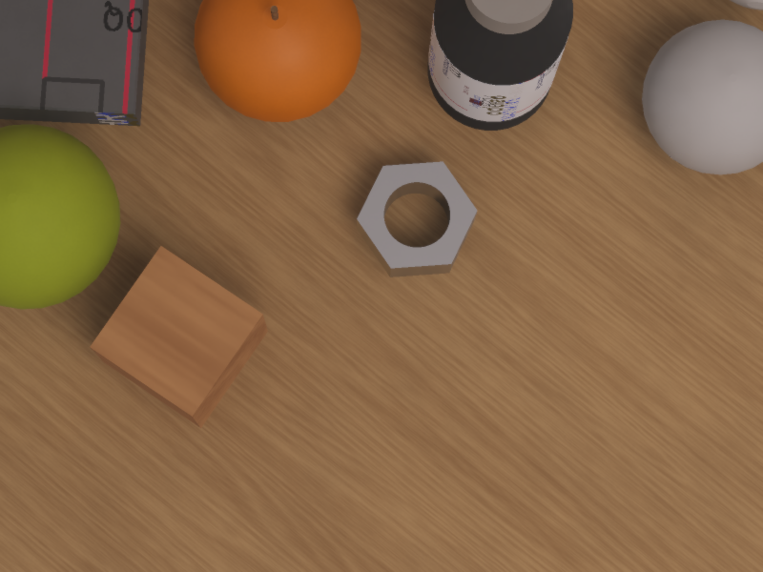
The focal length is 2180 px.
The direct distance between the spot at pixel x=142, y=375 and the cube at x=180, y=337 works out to 1.9 cm.
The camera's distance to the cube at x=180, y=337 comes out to 77.0 cm.
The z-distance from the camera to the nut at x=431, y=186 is 80.5 cm.
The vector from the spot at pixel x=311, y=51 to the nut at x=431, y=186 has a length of 6.9 cm.
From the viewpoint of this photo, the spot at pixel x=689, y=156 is 79.1 cm away.
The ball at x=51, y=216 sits 75.7 cm from the camera.
